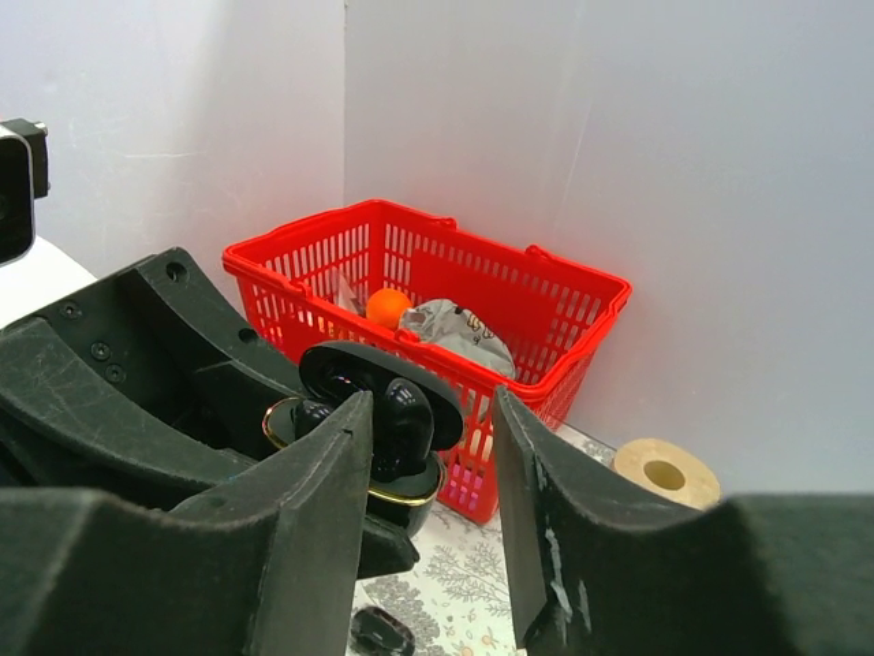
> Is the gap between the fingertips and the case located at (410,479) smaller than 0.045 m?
Yes.
